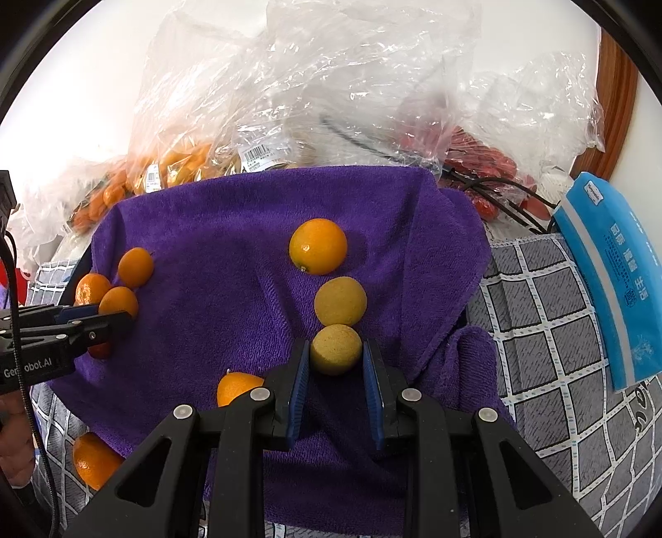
Query: Suppose the left side of the image were blacked out. Would the part of the towel seen at <226, 299> be hidden?
Options: no | yes
Result: yes
Query: In a right-to-left scan of the image, is the towel seen at <226, 299> met before or after the midpoint?
Options: before | after
Result: after
